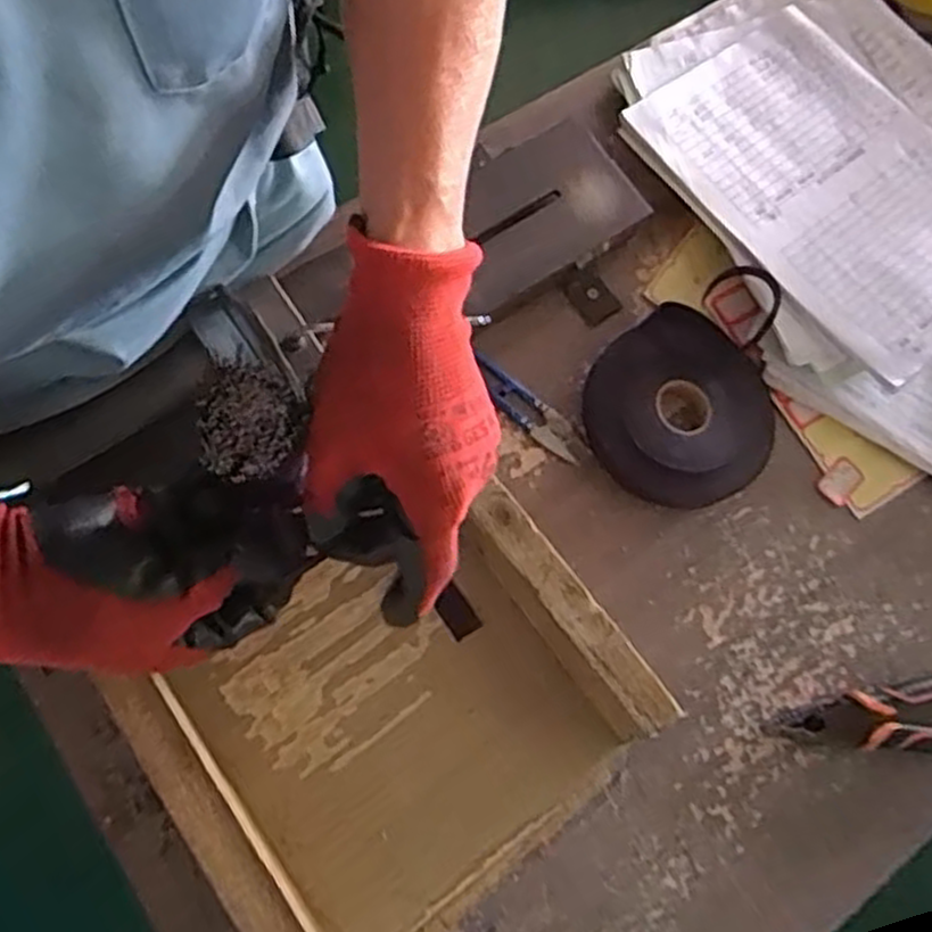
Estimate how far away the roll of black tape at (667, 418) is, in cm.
65.2
